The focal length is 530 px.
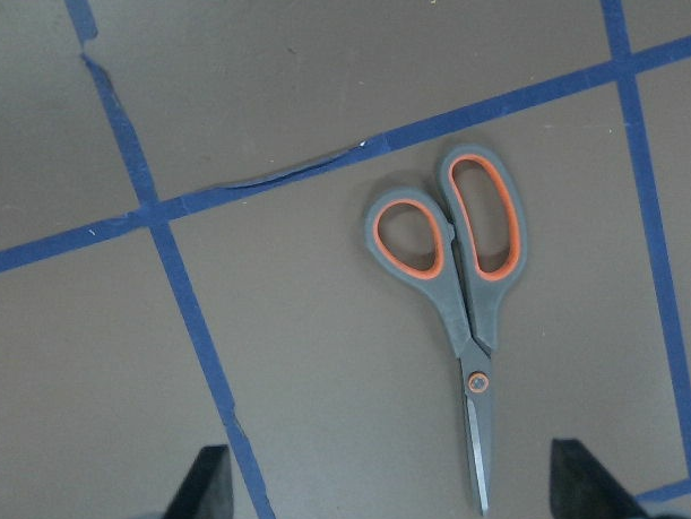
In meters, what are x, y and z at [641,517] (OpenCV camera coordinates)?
(0.062, 0.054, 0.109)

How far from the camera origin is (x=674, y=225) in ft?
0.882

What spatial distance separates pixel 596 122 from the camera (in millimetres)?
258

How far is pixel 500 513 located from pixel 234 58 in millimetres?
279

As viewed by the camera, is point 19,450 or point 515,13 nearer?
point 515,13

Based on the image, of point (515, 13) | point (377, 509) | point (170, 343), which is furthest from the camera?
point (377, 509)

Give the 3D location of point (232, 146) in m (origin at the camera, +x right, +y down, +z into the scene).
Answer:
(-0.054, -0.054, 0.252)

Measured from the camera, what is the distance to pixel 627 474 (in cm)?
29.3

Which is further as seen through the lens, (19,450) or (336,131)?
(19,450)

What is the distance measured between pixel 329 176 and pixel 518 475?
0.194 m

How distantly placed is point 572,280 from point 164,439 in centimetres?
22.9

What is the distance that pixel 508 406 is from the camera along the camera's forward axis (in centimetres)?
28.2

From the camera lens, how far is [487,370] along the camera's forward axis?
0.272m

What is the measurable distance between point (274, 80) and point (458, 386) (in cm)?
18.1

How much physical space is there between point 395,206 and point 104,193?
0.141 m

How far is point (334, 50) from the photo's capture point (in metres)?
0.247

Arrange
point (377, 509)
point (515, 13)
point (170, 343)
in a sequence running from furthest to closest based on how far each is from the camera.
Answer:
point (377, 509) > point (170, 343) > point (515, 13)

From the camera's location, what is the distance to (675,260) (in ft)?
0.893

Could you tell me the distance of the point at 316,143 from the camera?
0.254 metres

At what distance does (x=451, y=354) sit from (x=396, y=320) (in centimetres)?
3.5

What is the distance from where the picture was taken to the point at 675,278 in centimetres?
27.4

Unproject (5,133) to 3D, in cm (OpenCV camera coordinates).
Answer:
(-16.0, -5.9, 24.6)
